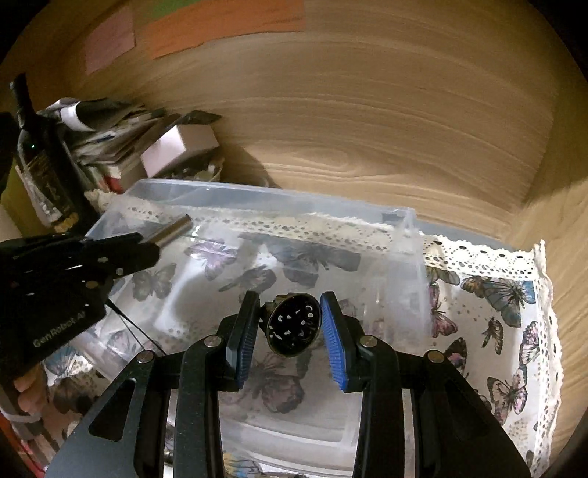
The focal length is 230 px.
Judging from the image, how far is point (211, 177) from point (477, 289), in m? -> 0.315 m.
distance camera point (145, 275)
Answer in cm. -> 20.0 cm.
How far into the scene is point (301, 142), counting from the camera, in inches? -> 9.7 in.
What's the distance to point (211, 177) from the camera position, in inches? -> 9.4 in.
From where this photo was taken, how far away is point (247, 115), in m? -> 0.235 m.
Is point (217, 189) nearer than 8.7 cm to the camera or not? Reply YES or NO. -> NO.
